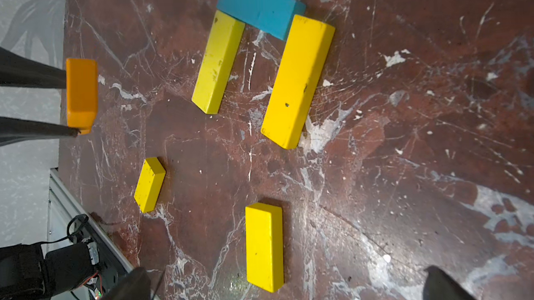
Question: What left-right shift would put the TCP in line with the yellow stem block at pixel (264, 216), in millimeters?
Answer: 18 mm to the left, roughly.

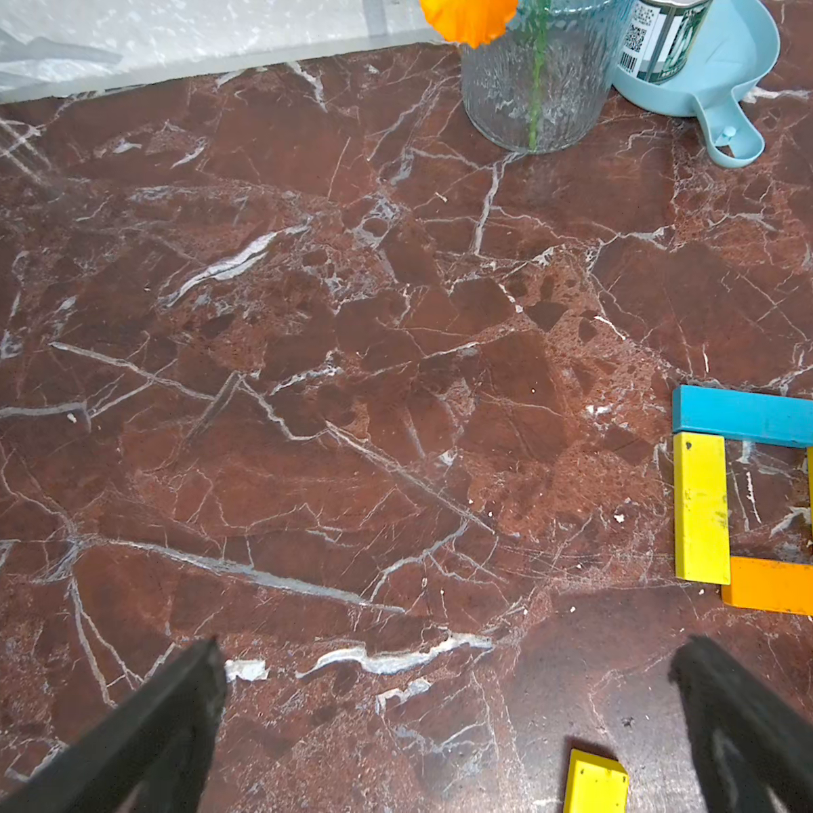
Question: What left-right shift would put the TCP in line with the yellow stem-end block at pixel (595, 780), in millimeters?
Answer: 83 mm to the right, roughly.

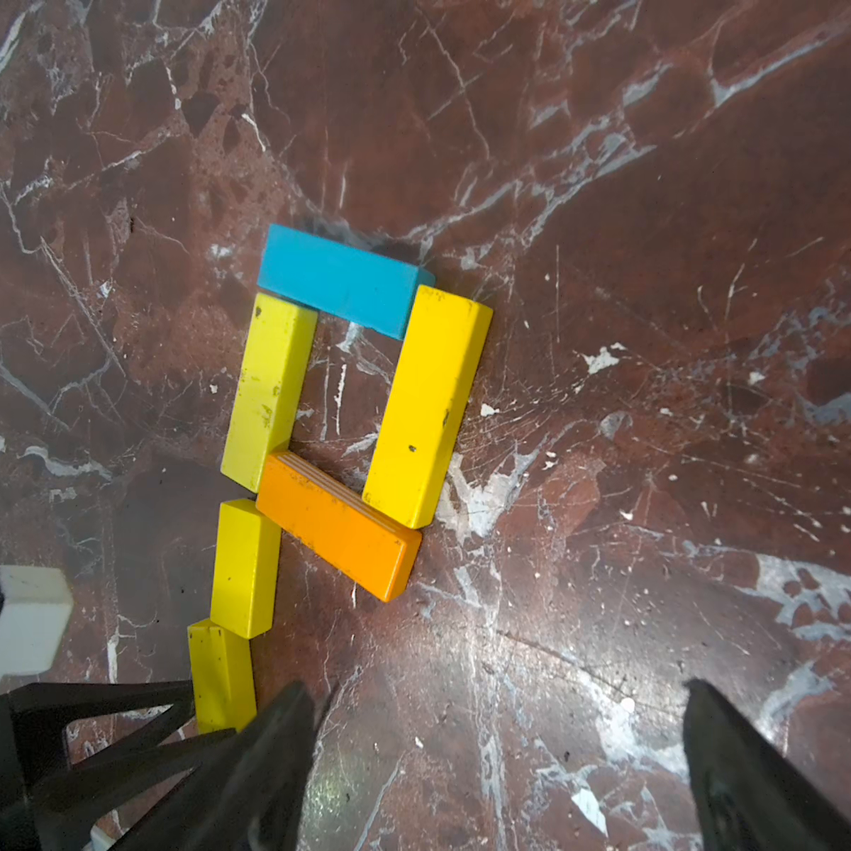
Question: What left-right shift would put the TCP in line with the blue block at pixel (327, 276), in millimeters?
Answer: 77 mm to the left, roughly.

